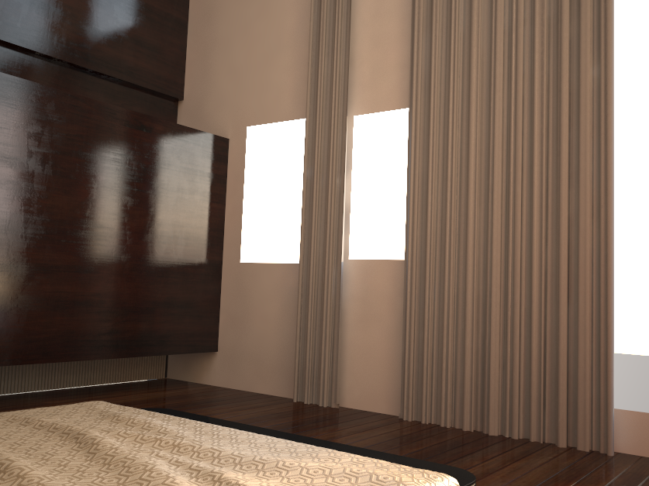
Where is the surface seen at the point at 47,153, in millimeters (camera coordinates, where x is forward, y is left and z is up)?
(4374, 1790, 581)

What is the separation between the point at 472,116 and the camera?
4410 millimetres

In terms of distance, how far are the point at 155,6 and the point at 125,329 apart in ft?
9.36

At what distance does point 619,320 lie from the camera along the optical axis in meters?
4.52

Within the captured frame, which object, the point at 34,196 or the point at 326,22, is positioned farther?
the point at 326,22

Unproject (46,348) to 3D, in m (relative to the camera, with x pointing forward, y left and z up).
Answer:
(4.38, 1.78, -0.68)

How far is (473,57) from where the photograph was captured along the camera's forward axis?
4434 millimetres

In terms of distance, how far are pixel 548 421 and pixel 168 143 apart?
3.28 meters

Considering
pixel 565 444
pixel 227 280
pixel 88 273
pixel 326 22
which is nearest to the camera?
pixel 565 444

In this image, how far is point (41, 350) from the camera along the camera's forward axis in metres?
4.34

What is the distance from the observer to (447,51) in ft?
15.1

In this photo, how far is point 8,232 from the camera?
4160mm

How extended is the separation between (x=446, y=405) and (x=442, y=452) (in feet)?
2.43

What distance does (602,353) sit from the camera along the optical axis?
3.88 meters

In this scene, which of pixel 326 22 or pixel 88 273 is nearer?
pixel 88 273

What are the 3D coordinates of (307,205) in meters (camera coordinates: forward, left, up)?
(5.18, 0.13, 0.29)

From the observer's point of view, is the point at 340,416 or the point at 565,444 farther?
the point at 340,416

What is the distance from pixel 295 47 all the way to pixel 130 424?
396 cm

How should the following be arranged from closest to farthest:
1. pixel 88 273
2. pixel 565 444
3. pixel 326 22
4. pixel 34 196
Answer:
pixel 565 444 → pixel 34 196 → pixel 88 273 → pixel 326 22

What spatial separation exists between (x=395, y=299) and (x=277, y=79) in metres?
2.07

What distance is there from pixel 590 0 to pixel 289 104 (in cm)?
231

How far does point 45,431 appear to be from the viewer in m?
1.98

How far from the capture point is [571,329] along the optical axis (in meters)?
4.01
